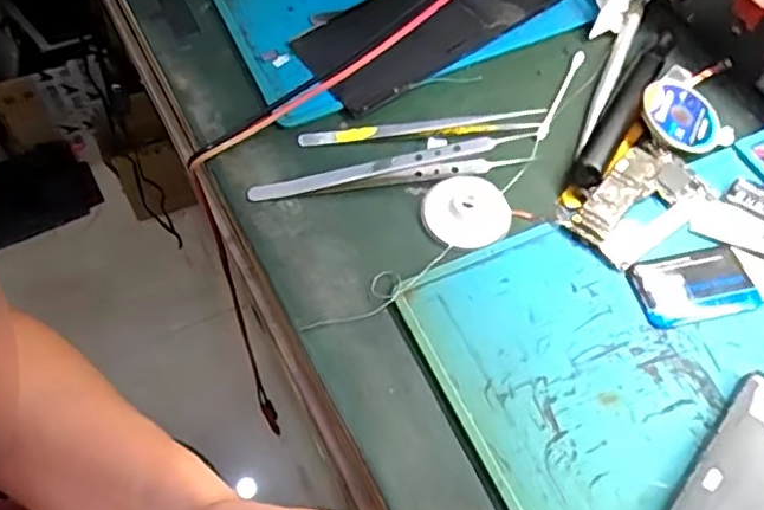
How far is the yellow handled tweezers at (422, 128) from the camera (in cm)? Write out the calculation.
Edge pixels: (297, 140), (542, 115)
True size across the view ≈ 13.8 cm
Size in pixels = √((542 − 297)² + (140 − 115)²) = 246 px
Focal length ≈ 680 px
Distance = focal length × true size / size in pixels = 680 × 13.8 / 246 = 38.1 cm
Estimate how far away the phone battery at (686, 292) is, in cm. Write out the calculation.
Edge pixels: (637, 298), (747, 274)
True size across the view ≈ 5.4 cm
Size in pixels = √((747 − 637)² + (298 − 274)²) = 113 px
Distance = focal length × true size / size in pixels = 680 × 5.4 / 113 = 32.5 cm
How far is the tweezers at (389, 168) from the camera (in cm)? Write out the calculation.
Edge pixels: (247, 198), (533, 134)
True size across the view ≈ 15.8 cm
Size in pixels = √((533 − 247)² + (198 − 134)²) = 293 px
Distance = focal length × true size / size in pixels = 680 × 15.8 / 293 = 36.7 cm
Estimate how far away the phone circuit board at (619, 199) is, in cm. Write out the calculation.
Edge pixels: (597, 249), (684, 162)
True size across the view ≈ 6.3 cm
Size in pixels = √((684 − 597)² + (249 − 162)²) = 123 px
Distance = focal length × true size / size in pixels = 680 × 6.3 / 123 = 34.8 cm
